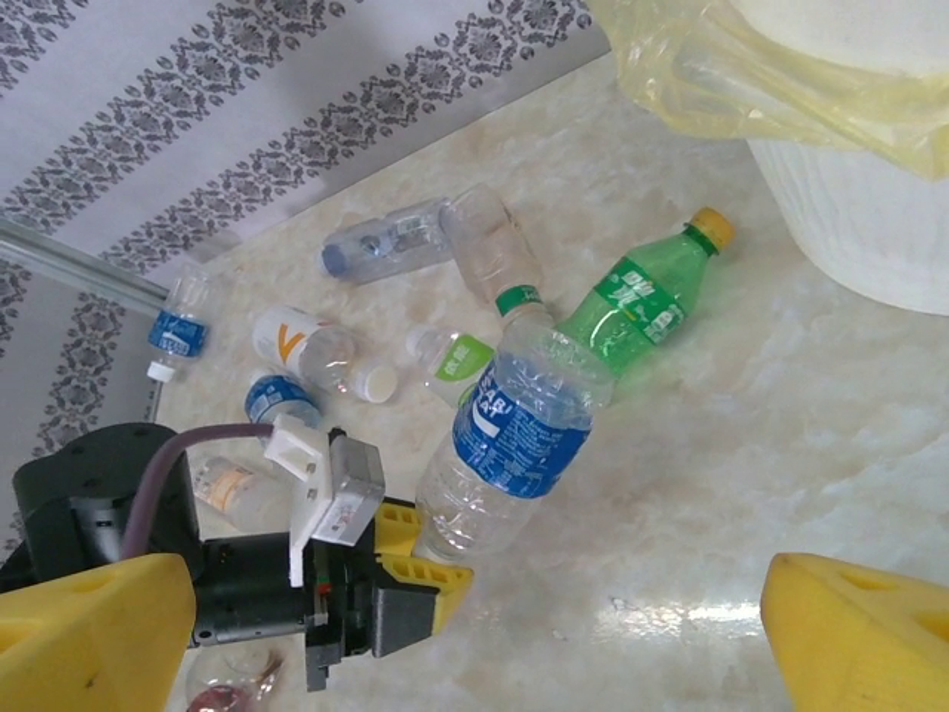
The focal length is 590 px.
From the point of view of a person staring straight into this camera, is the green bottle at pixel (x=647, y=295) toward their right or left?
left
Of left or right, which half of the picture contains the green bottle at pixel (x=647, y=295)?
right
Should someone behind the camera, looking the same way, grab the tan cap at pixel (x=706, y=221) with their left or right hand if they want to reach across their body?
left
